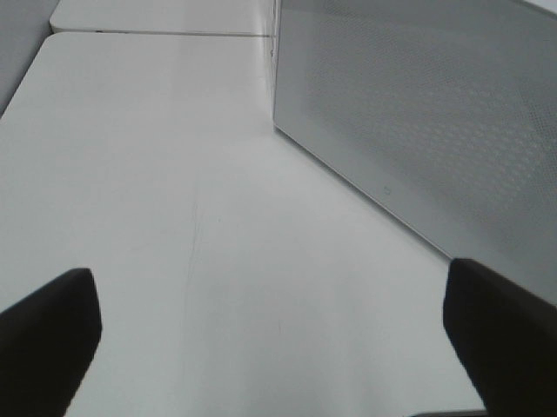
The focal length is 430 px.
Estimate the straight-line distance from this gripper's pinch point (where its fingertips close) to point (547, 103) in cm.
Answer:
26.7

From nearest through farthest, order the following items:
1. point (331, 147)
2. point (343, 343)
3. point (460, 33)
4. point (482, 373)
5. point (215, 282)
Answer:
point (482, 373) < point (460, 33) < point (343, 343) < point (215, 282) < point (331, 147)

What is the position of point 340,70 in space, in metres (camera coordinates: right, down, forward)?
(0.063, -0.117, 0.425)

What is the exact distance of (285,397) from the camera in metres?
0.351

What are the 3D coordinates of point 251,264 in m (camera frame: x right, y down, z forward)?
(-0.026, 0.076, 0.433)

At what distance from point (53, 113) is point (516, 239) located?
0.562 meters

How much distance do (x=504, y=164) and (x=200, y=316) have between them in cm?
28.8

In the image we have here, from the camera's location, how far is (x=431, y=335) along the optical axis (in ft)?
1.282

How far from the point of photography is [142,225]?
0.461 meters

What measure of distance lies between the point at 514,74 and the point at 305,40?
0.208m

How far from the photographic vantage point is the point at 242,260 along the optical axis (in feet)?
1.432

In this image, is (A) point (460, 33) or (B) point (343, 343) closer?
(A) point (460, 33)

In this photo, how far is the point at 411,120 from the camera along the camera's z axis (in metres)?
0.389

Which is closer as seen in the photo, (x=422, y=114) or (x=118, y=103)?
(x=422, y=114)

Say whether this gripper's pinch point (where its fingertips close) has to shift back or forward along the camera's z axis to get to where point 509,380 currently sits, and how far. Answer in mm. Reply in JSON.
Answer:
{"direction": "back", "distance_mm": 26}

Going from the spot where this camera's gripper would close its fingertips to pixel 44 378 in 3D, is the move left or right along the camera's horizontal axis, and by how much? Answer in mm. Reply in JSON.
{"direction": "left", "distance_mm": 51}

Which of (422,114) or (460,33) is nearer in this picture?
(460,33)

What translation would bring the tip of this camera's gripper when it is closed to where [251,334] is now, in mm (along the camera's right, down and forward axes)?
(-23, 98, 265)

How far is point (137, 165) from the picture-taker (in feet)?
1.706

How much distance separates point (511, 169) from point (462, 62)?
92 millimetres

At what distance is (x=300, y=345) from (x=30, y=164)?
38.0 cm

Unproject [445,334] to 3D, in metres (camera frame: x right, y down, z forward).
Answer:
(0.152, 0.131, 0.392)

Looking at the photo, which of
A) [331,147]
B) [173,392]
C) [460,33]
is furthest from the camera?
[331,147]

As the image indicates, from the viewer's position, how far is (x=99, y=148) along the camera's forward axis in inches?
21.09

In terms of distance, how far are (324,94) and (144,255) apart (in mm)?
252

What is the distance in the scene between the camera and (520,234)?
0.359 metres

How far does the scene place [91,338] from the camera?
116 millimetres
